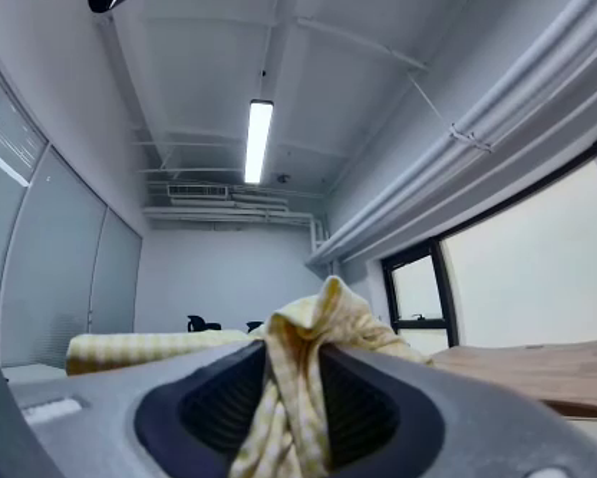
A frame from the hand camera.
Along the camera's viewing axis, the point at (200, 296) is 3.24 metres out.
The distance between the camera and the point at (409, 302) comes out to 2.64 metres.
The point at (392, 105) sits 2.21 metres from the camera.
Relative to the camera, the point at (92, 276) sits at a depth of 1.81 metres.
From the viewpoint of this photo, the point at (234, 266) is 3.58 metres away.
